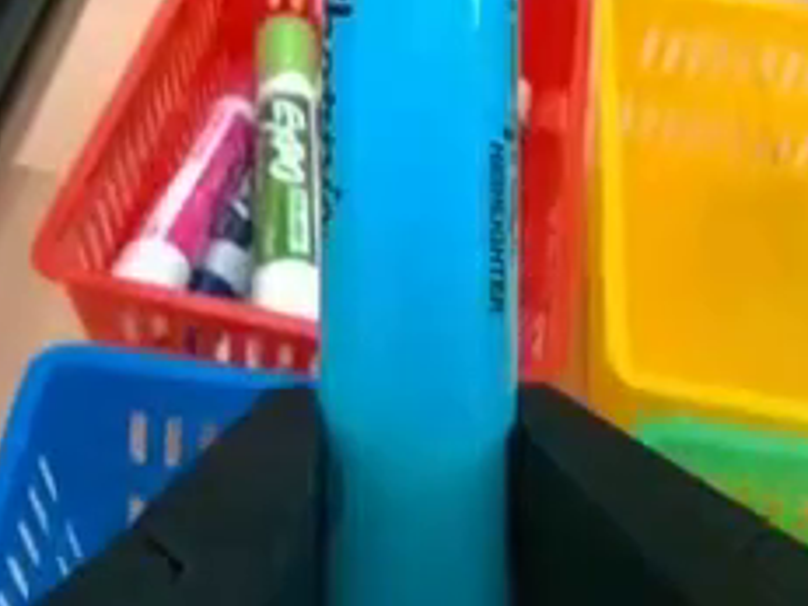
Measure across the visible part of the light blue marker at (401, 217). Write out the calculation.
Physical size ≈ 1.5 cm
Endpoints: (325, 217), (510, 219)
Size in the image = sqrt((510 - 325)^2 + (219 - 217)^2) = 185 px
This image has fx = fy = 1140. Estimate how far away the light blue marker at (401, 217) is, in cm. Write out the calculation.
Depth = focal length * physical size / size in the image = 1140 * 1.5 / 185 = 9.2 cm
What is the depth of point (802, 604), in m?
0.064
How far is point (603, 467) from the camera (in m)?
0.085
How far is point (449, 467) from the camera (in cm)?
9.1
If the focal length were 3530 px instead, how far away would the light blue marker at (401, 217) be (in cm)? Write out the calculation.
Depth = focal length * physical size / size in the image = 3530 * 1.5 / 185 = 28.6 cm
